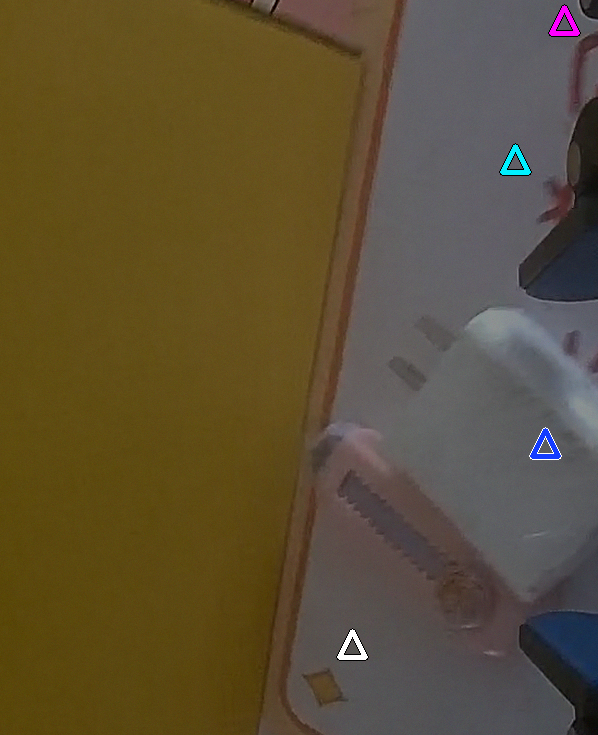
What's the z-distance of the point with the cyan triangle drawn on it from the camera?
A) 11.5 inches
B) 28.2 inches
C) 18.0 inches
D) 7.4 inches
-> D
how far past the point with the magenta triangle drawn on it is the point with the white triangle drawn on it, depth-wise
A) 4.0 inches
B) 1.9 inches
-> B
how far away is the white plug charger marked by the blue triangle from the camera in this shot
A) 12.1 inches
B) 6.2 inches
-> B
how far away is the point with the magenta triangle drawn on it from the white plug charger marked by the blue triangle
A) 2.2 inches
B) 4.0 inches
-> B
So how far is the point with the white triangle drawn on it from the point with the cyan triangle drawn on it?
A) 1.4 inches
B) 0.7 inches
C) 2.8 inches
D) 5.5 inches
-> D
